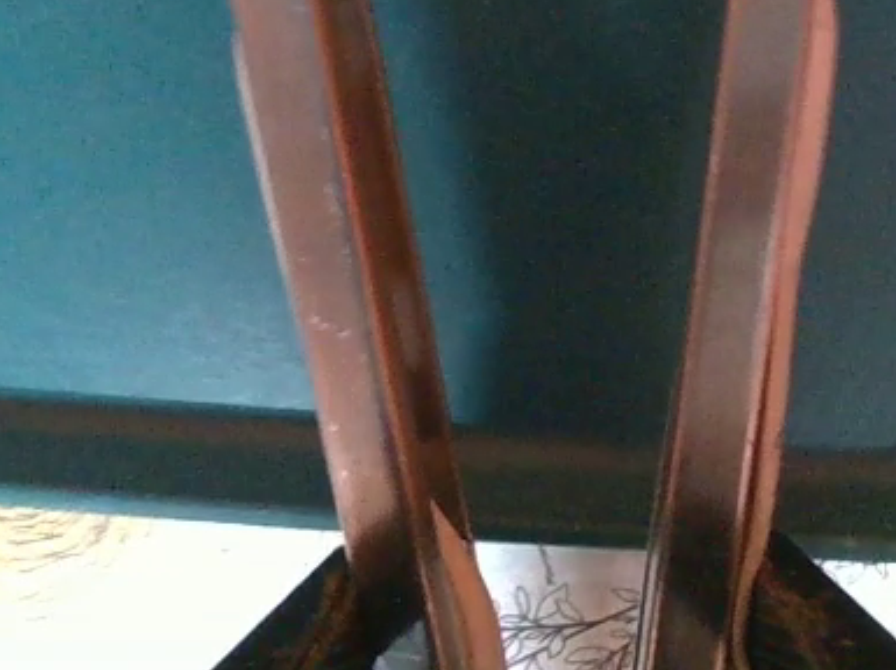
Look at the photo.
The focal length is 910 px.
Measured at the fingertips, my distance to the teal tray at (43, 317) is 0.072 m.
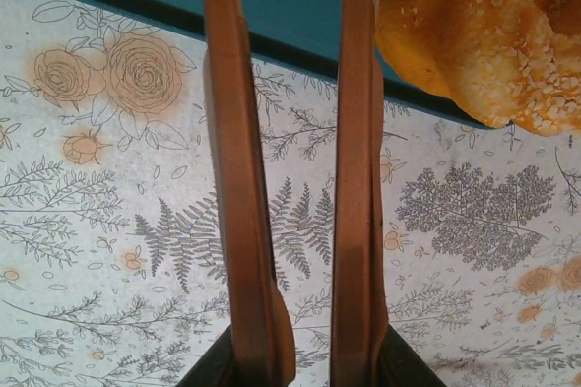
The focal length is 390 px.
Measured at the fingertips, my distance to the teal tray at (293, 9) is 0.165 m.
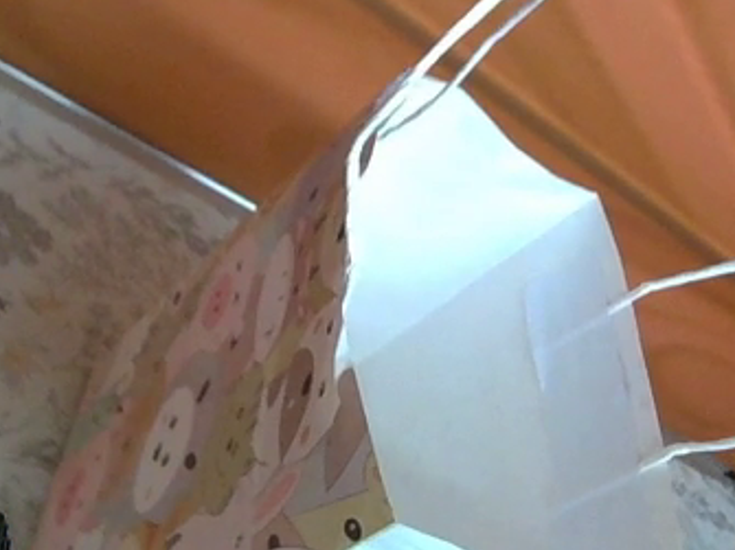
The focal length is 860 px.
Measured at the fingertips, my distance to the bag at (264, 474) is 0.147 m.
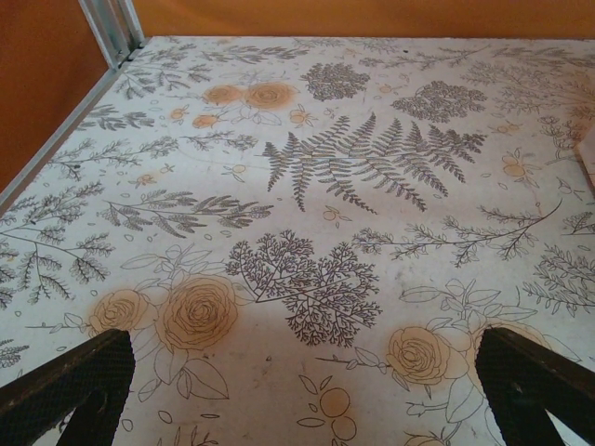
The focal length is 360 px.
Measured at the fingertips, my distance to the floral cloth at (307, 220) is 0.124 m.
